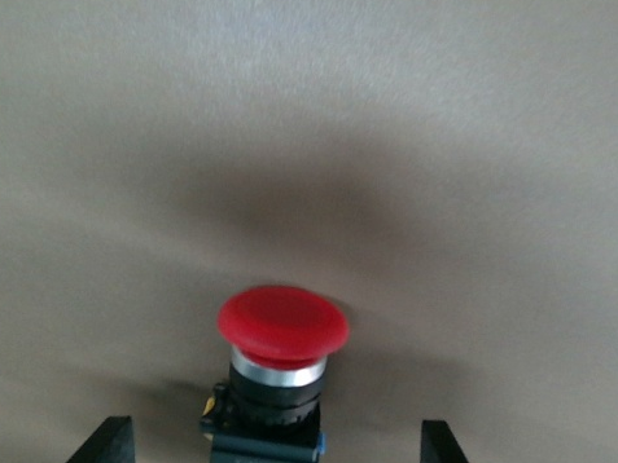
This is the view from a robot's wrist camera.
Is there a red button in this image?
yes
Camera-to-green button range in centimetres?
I don't see the green button anywhere in the frame.
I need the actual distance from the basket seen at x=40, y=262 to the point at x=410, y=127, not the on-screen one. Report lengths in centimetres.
I can't see the basket here.
